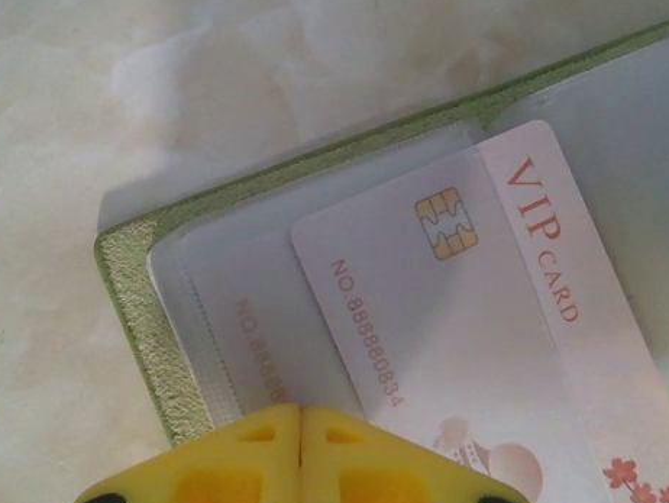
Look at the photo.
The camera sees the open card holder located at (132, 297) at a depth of 10 cm.
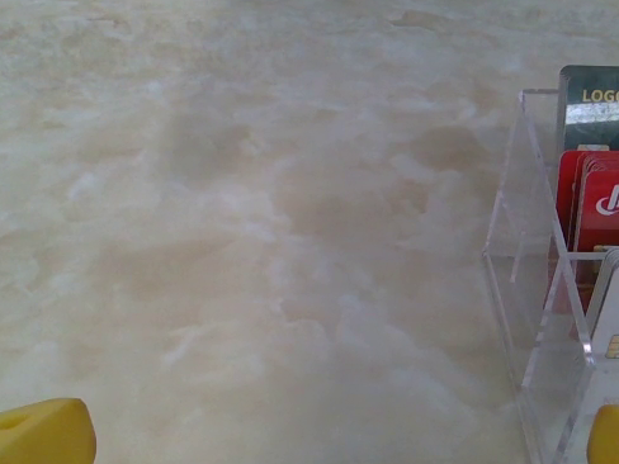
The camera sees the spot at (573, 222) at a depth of 15 cm.
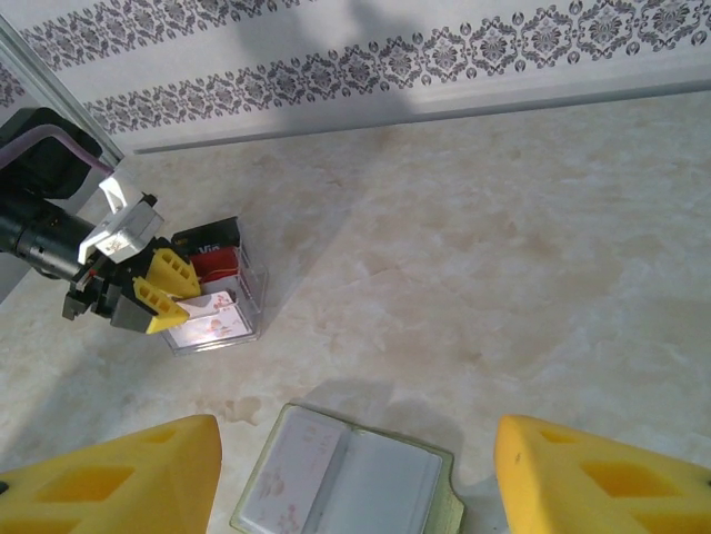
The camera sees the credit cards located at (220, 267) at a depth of 47 cm.
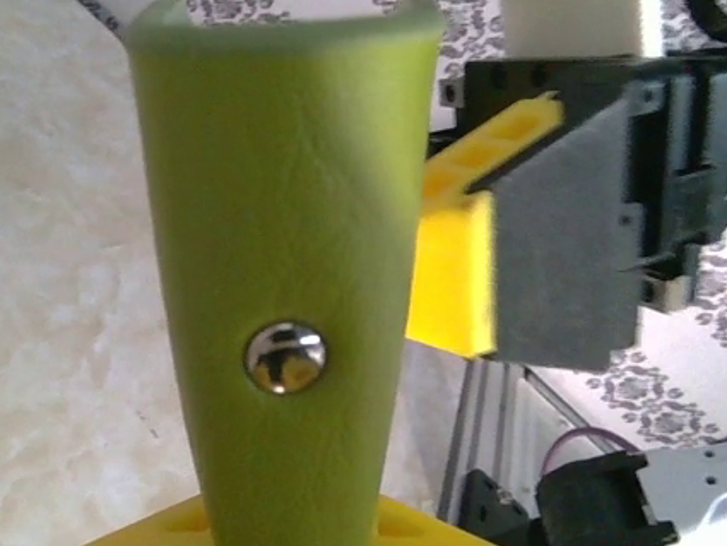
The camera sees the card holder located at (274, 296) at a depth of 5 cm.
